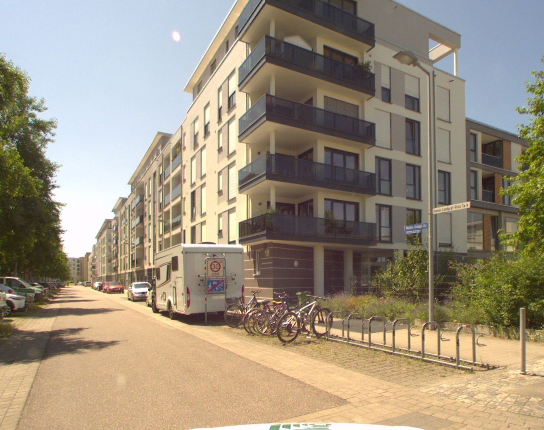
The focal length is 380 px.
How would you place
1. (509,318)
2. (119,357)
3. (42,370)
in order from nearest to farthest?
(42,370) → (119,357) → (509,318)

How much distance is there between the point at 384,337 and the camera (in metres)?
8.07

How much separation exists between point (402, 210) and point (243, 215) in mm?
9814

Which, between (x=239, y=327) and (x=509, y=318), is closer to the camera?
(x=509, y=318)

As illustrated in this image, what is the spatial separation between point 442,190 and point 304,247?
1339 cm

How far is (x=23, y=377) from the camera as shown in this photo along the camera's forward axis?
627 centimetres

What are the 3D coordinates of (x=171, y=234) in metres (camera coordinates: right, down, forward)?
(-9.86, 2.01, 38.79)

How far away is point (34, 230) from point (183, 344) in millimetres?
18930

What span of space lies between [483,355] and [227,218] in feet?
65.7

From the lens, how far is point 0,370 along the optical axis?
276 inches

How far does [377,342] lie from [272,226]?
37.7 ft

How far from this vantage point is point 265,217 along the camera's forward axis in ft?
72.2

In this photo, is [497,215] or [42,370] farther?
[497,215]

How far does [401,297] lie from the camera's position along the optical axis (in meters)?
13.9

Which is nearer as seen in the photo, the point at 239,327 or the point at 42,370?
the point at 42,370

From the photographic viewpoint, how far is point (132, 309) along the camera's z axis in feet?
65.5

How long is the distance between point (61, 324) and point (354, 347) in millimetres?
11486

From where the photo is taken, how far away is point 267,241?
1969 centimetres

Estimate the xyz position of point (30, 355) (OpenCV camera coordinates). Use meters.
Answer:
(-5.16, 2.99, 8.17)

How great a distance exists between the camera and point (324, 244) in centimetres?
2109

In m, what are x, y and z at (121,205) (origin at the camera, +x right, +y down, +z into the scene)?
(-30.19, -1.51, 80.93)

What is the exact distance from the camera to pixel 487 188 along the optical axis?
31.4m

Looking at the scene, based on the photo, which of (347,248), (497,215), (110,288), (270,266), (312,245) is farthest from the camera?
(110,288)
